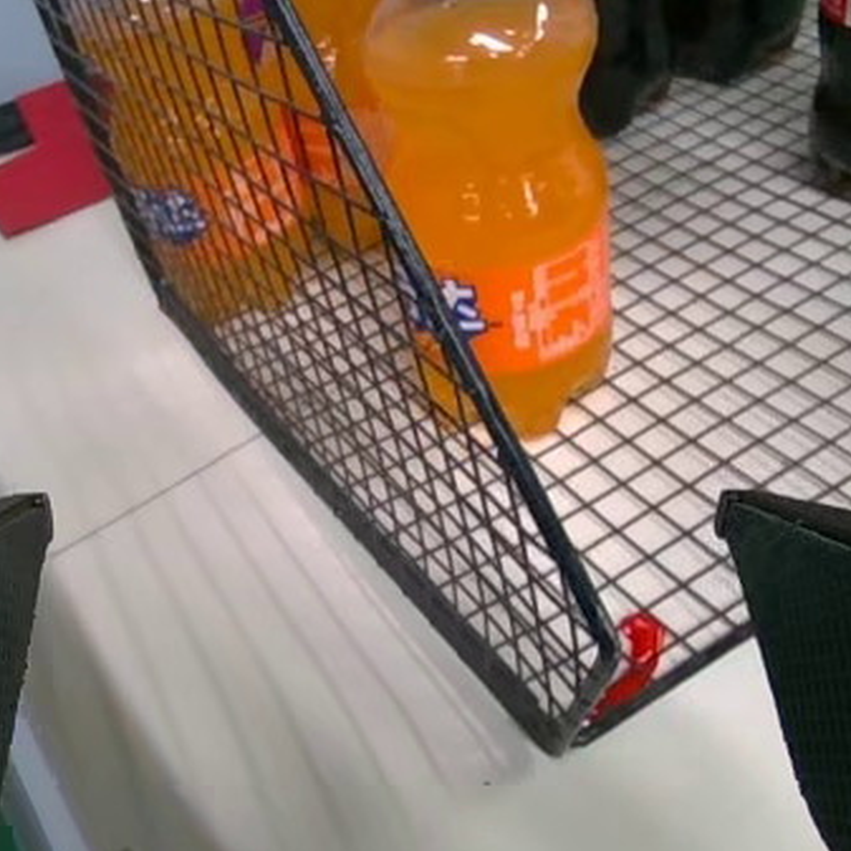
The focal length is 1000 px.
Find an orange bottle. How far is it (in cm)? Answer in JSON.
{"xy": [483, 31], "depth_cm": 22.4}
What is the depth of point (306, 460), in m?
0.315
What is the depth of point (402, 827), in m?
0.223
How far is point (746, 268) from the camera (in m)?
0.332
